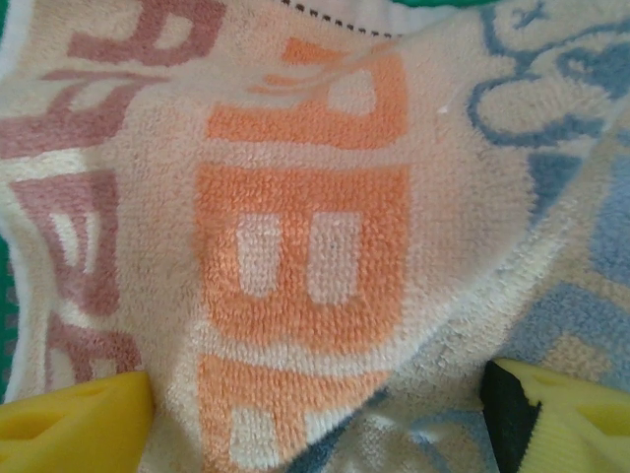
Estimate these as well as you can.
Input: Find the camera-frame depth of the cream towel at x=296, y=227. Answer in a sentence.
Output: Along the camera's viewing axis, the cream towel at x=296, y=227 is 0.078 metres out.
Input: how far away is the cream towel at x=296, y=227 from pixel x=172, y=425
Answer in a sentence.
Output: The Euclidean distance from pixel x=172, y=425 to the cream towel at x=296, y=227 measures 0.057 metres.
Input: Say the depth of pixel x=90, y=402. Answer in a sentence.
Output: Pixel x=90, y=402 has a depth from the camera of 0.075 metres.
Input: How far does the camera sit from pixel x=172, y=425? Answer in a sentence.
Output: In camera coordinates, pixel x=172, y=425 has a depth of 0.091 metres.
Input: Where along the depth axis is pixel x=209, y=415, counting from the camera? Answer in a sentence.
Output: Pixel x=209, y=415 appears at a camera distance of 0.086 metres.
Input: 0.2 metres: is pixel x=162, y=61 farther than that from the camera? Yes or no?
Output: No.
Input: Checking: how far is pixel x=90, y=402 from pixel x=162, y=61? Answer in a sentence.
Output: In the real scene, pixel x=90, y=402 and pixel x=162, y=61 are separated by 0.095 metres, point to point.
